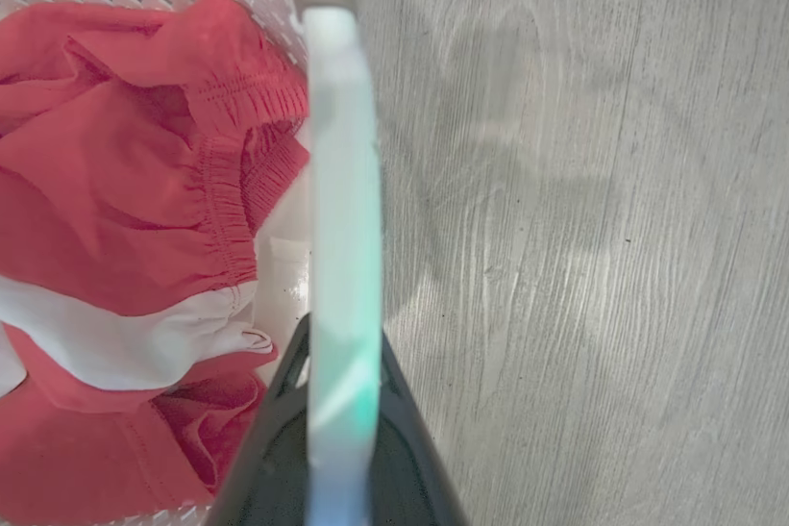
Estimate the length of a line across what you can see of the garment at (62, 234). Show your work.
Physical span ≈ 19.5 cm
Opposite edges: (17, 521), (98, 6)
Span in pixels = √((98 − 17)² + (521 − 6)²) = 521 px
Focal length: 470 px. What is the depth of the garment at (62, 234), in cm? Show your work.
Depth = focal length × physical span ÷ span in pixels = 470 × 19.5 ÷ 521 = 17.6 cm
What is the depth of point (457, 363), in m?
0.335
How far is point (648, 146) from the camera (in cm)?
29.7
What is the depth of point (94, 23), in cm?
16.8
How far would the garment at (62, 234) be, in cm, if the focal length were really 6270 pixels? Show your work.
Depth = focal length × physical span ÷ span in pixels = 6270 × 19.5 ÷ 521 = 234.7 cm
